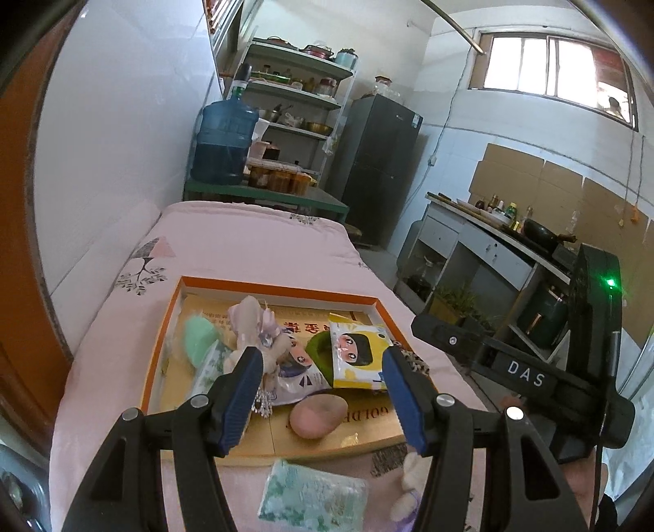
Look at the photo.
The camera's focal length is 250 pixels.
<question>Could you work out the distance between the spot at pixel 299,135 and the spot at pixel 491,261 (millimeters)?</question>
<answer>I get 2000 mm.</answer>
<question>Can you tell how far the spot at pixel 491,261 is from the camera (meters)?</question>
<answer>1.076 m.</answer>
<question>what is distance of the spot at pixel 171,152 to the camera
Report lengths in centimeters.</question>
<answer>Approximately 55.8 cm.</answer>
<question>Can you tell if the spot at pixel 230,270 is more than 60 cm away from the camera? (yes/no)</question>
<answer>no</answer>
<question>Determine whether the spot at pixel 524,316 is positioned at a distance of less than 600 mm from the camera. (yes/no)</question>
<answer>no</answer>
